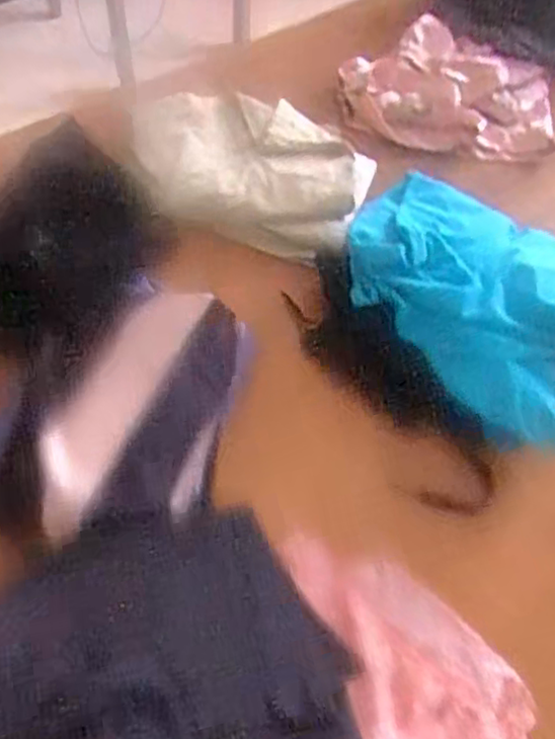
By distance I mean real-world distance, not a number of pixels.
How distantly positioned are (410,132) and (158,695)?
0.76 meters

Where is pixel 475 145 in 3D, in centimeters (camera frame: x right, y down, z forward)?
(24.9, -28.2, 87.6)

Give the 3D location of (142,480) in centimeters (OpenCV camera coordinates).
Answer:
(-11.6, 9.5, 57.9)

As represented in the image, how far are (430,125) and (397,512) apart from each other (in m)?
0.53

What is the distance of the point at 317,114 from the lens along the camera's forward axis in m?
0.91

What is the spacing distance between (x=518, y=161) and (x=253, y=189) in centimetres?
36.5

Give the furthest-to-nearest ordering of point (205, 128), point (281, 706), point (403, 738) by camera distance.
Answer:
point (205, 128) → point (403, 738) → point (281, 706)

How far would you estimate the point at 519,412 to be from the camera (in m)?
0.65

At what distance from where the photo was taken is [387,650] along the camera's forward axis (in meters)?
0.57

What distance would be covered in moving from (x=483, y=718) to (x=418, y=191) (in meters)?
0.54

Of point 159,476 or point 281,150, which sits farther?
point 281,150

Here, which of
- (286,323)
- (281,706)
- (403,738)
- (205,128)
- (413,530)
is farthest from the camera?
(205,128)

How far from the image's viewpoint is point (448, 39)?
957mm

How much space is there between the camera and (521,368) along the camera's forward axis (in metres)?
0.66

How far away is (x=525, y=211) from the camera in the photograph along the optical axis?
882 mm

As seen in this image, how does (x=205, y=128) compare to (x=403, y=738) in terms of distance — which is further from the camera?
(x=205, y=128)

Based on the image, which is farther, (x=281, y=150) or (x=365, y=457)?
(x=281, y=150)

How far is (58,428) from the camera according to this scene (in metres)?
0.59

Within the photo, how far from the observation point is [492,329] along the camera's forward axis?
2.198ft

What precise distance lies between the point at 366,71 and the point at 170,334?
497mm

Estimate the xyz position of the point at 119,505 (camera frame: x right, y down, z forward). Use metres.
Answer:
(-0.133, 0.114, 0.564)

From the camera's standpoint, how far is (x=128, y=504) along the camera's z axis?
1.855 feet

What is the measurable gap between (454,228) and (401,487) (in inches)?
11.67
